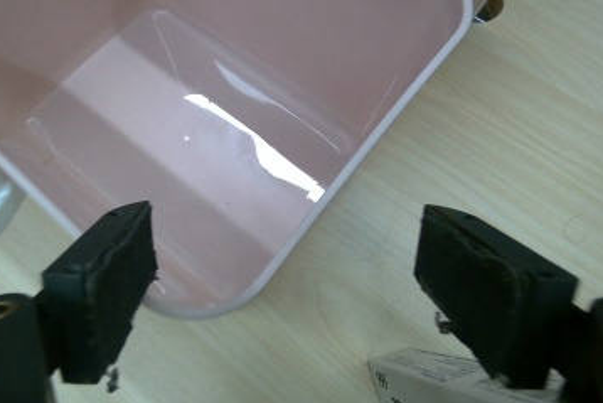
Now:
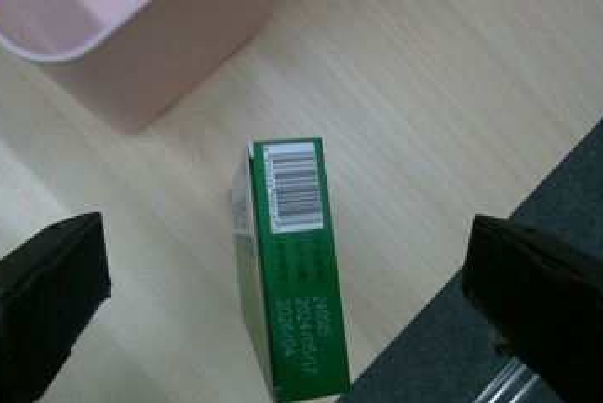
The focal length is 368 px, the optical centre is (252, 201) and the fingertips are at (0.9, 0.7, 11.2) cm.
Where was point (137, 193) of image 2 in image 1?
[253, 384]
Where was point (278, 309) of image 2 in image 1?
out of view
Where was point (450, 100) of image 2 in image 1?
out of view
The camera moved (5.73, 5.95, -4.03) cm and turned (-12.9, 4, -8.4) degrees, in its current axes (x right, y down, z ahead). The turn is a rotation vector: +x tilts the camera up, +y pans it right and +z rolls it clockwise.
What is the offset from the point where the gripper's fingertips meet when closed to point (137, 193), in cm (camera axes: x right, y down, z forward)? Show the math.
Same point in image 1: (253, 384)
Lens distortion: small
Corrected for the turn = (253, 384) rotated by (12.9, -4, 8.4) degrees = (209, 287)
Parallax in y = 287 − 193 = 94 px
Pixels from centre = 287 − 201 = 86 px
Depth = (focal length × move down − pixels from centre × move ahead) / parallax = (368 × 5.95 − 86 × (-4.03)) / 94 = (2189.6 − (-346.58)) / 94 = 2536.18 / 94 = 27.0 cm
Right of the camera = (x − centre x) × depth / focal length = (137 − 252) × 27.0 / 368 = -8.4 cm
Down from the camera = (y − centre y) × depth / focal length = (193 − 201) × 27.0 / 368 = -0.6 cm
From the fingertips = (right, down, depth) − fingertips = (-8.4, -0.6, 27.0) − (0.9, 0.7, 11.2) = (-9.3, -1.3, 15.8) cm
Between the fingers? no
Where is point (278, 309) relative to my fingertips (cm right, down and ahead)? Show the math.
Same point in image 1: out of view, so can't triangulate
Estimated depth ≈ 12.6 cm
Right of the camera = (x − centre x) × depth / focal length = (278 − 252) × 12.6 / 368 = 0.9 cm
Down from the camera = (y − centre y) × depth / focal length = (309 − 201) × 12.6 / 368 = 3.7 cm
From the fingertips = (right, down, depth) − fingertips = (0.9, 3.7, 12.6) − (0.9, 0.7, 11.2) = (0.0, 3.0, 1.4) cm
Between the fingers? no
